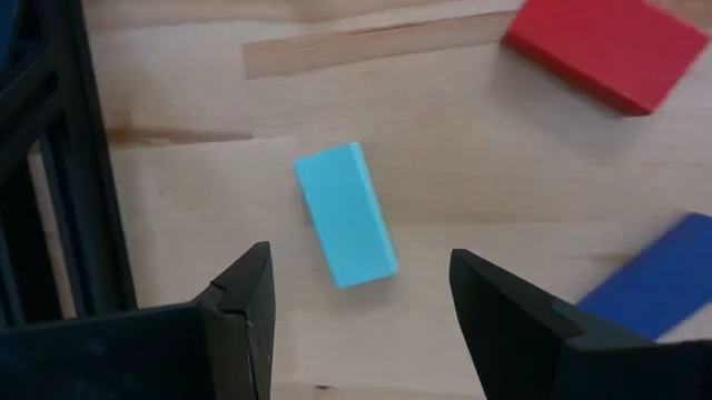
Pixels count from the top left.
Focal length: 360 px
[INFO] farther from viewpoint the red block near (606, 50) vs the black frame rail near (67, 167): The black frame rail
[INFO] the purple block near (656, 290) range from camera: 5.9 inches
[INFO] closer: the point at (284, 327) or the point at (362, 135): The point at (362, 135)
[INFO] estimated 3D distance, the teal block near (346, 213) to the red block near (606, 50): 4.7 inches
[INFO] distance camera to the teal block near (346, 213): 6.3 inches
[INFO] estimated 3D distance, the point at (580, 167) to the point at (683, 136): 1.5 inches
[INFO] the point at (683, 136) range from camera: 5.7 inches
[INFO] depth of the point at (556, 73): 5.8 inches
